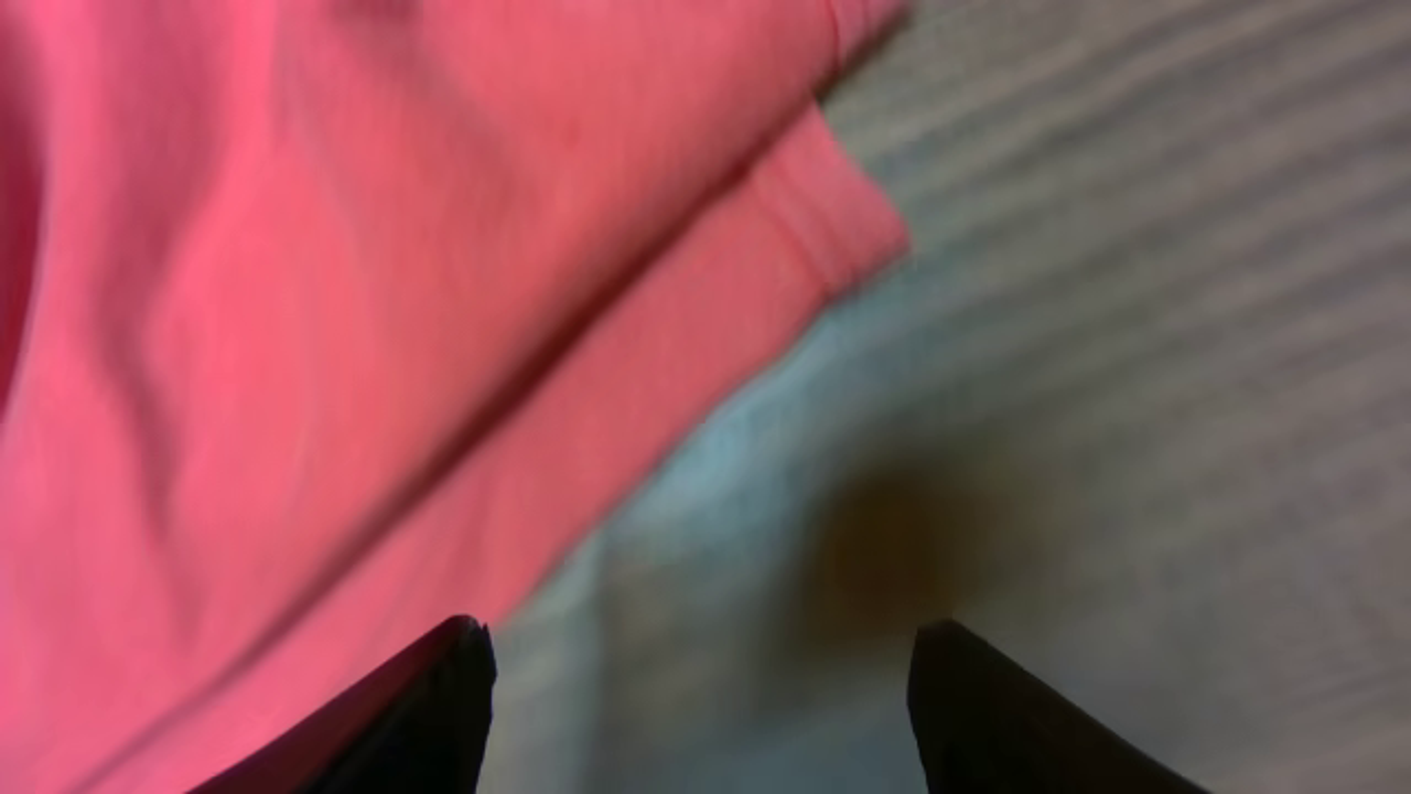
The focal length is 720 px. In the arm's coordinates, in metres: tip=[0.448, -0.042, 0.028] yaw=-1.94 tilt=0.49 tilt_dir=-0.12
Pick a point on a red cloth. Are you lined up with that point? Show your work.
Red cloth: at (408, 252)
Spot straight below the gripper: (725, 595)
Error right in the picture ≈ -0.064 m
Error up in the picture ≈ 0.065 m
Picture right, in the arm's axes = (cos(yaw), sin(yaw)) = (cos(-1.94), sin(-1.94)) = (-0.361, -0.933)
Picture up, in the arm's axes = (-sin(yaw), cos(yaw)) = (0.933, -0.361)
Move = error right × picture right + error up × picture up = -0.064 × (-0.361, -0.933) + 0.065 × (0.933, -0.361) = (0.084, 0.036) m
New position = tip + move = (0.448, -0.042) + (0.084, 0.036) = (0.532, -0.006) m
Distance to move = √(0.084² + 0.036²) = 0.091 m
Lined up (within 0.02 m)? 0.091 ≥ 0.02, so no
